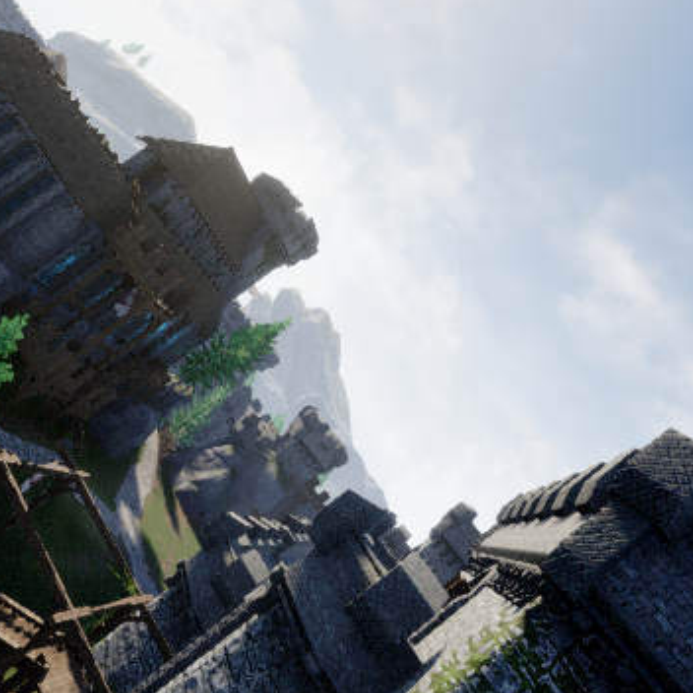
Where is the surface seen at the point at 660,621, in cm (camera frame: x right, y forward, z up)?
(545, 1266, -477)

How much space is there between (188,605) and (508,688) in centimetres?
2014

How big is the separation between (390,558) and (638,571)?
15135 mm

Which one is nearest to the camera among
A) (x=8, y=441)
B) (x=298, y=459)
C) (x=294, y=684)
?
(x=294, y=684)

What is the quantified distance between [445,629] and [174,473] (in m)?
59.2

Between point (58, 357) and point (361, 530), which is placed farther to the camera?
point (58, 357)

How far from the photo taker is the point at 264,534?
36.4 m

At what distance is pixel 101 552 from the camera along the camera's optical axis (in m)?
43.1

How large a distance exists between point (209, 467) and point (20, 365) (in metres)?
34.6

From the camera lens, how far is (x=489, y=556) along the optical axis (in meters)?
25.0

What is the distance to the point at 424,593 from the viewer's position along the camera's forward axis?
660 inches

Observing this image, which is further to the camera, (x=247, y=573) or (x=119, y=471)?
(x=119, y=471)

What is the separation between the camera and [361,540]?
62.1 ft

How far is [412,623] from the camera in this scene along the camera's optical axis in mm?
16465

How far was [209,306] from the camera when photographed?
5841cm

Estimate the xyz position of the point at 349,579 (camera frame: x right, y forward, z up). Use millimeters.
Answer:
(-88, 18213, -6233)

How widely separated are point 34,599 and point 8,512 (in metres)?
4.68

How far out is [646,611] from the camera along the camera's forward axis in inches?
500

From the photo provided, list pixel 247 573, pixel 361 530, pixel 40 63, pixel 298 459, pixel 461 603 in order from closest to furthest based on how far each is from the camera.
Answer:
pixel 361 530
pixel 461 603
pixel 247 573
pixel 40 63
pixel 298 459

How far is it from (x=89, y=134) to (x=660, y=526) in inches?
1554

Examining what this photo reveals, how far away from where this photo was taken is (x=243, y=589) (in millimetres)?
28468

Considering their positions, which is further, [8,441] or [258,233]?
[258,233]

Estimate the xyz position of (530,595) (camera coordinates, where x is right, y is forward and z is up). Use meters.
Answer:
(3.74, 14.60, -5.13)
